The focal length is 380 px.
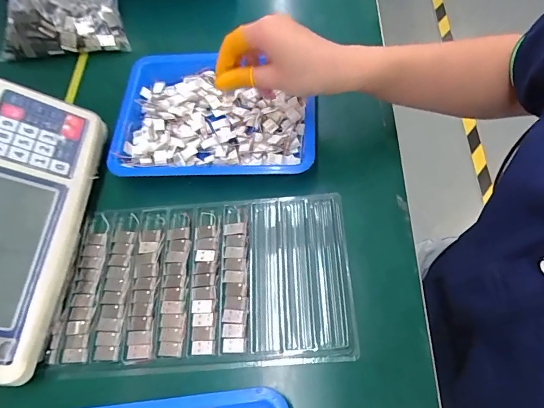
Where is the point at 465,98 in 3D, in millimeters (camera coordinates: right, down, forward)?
(197, -106, 384)

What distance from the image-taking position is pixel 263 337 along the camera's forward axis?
12.92 inches

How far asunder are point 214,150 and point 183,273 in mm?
140

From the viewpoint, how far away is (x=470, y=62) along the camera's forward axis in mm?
367

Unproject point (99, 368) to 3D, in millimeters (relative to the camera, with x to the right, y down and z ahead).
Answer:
(-149, 143, 332)

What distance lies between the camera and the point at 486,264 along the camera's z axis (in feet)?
0.859

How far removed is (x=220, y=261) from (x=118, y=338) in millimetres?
111

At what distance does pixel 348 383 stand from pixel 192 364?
15.0 cm

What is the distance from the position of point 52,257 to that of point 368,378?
317 mm

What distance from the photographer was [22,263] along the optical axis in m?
0.347

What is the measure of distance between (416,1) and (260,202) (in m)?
1.725

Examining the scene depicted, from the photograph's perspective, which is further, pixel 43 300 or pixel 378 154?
pixel 378 154

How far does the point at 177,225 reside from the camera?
39.2cm

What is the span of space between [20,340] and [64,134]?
0.676 feet

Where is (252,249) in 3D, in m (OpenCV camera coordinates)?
(-0.018, 0.045, 0.368)

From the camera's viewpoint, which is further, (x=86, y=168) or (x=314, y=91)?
(x=86, y=168)

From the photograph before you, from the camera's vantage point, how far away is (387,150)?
43.0 centimetres

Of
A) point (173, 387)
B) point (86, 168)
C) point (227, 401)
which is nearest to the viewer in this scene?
point (227, 401)

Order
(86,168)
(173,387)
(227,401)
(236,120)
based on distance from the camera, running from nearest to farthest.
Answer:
1. (227,401)
2. (173,387)
3. (86,168)
4. (236,120)

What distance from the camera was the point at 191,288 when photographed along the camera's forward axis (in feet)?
1.176

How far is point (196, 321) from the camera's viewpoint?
0.339m

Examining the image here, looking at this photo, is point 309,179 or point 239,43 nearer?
point 239,43

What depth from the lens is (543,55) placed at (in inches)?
11.34
